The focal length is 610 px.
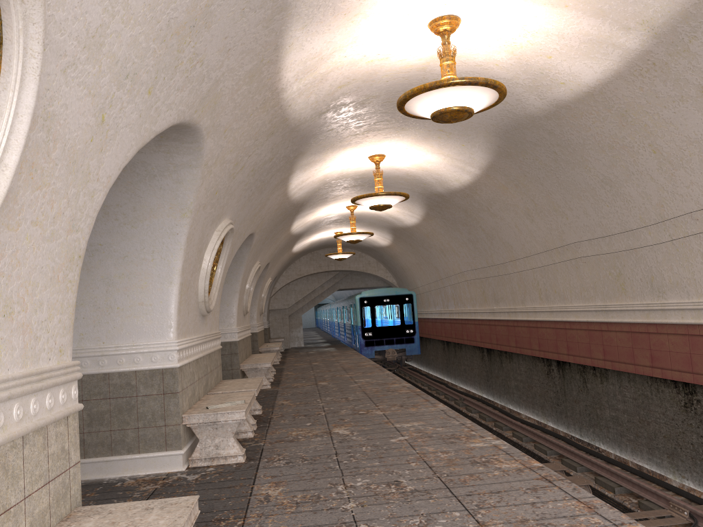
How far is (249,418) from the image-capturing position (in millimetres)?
7618

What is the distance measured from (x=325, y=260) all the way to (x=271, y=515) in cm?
2052

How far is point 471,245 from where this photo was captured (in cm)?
1368

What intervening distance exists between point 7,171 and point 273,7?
2.55 metres

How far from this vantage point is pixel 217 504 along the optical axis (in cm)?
461

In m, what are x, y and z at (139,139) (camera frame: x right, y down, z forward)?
(-1.26, -0.73, 3.61)

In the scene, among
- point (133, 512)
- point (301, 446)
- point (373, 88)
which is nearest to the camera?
point (133, 512)

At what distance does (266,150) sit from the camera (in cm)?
706

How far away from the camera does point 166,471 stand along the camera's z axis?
5.73m

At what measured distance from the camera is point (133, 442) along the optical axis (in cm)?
575

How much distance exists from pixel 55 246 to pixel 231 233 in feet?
16.3

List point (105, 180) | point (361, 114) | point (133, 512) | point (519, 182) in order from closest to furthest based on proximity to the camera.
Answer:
1. point (133, 512)
2. point (105, 180)
3. point (361, 114)
4. point (519, 182)

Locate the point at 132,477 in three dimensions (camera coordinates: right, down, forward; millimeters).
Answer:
(-2018, 1980, 5618)

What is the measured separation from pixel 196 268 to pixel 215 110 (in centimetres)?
242

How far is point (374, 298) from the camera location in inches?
840

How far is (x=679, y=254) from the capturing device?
689cm

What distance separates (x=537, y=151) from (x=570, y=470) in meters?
4.43

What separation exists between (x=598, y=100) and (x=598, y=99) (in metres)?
0.02

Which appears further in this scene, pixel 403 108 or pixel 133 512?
pixel 403 108

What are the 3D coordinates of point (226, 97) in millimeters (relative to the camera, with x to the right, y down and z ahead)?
(-969, -1288, 4709)

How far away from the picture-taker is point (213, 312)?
8.45 m

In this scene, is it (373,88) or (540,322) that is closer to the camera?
(373,88)

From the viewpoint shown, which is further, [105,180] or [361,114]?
[361,114]
